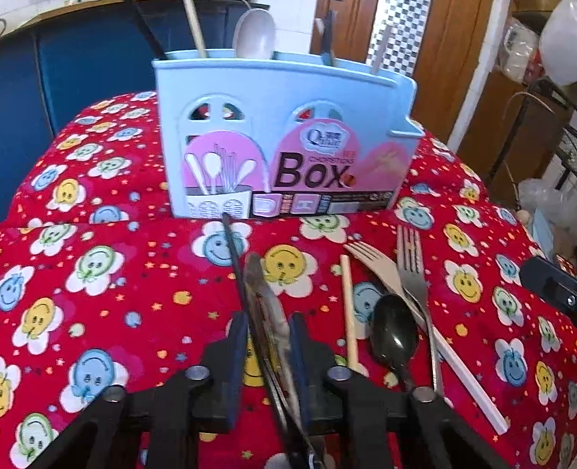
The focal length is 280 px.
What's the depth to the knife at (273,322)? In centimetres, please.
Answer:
approximately 13.6 centimetres
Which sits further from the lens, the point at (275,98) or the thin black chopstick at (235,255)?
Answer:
the thin black chopstick at (235,255)
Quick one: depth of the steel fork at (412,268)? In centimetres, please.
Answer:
approximately 16.9 centimetres
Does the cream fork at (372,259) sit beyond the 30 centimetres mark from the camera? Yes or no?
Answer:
no
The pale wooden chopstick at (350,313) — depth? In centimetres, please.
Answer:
approximately 14.7 centimetres
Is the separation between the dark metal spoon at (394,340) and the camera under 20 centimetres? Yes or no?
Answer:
yes
